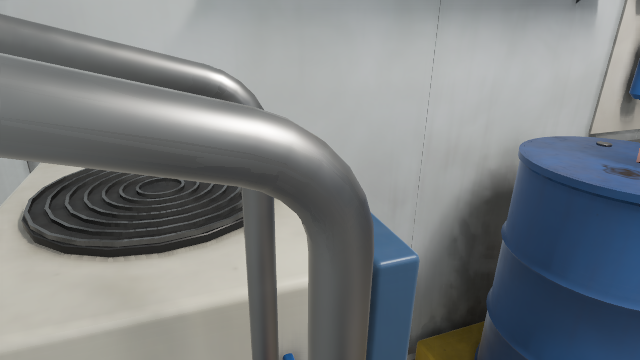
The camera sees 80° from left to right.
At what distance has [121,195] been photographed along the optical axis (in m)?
0.538

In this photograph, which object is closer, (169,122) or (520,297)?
(169,122)

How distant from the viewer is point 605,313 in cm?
99.4

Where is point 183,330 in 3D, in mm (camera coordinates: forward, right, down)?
(361, -128, 142)

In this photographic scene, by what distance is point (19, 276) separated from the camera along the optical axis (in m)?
0.389

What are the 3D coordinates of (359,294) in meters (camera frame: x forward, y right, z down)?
(0.123, 0.013, 0.037)

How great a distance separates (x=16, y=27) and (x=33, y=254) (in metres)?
0.340

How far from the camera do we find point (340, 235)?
0.369 ft

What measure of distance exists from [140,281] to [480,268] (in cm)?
159.1

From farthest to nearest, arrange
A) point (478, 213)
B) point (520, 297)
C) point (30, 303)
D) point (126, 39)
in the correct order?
point (478, 213)
point (520, 297)
point (126, 39)
point (30, 303)

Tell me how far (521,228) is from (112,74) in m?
1.211

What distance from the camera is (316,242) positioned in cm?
11.7

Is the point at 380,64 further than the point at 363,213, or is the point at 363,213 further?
the point at 380,64

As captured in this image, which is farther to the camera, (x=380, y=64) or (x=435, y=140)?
(x=435, y=140)

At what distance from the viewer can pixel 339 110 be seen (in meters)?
1.180

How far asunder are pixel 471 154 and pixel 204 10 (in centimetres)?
103.0

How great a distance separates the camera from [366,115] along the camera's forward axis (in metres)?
1.219

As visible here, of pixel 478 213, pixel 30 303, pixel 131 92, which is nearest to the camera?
pixel 131 92

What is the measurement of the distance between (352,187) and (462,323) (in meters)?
1.898

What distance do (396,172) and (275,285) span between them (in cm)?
109.7

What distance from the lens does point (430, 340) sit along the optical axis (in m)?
1.626

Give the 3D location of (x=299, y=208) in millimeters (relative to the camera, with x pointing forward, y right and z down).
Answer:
(109, -6, 8)

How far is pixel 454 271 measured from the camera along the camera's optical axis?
5.328ft
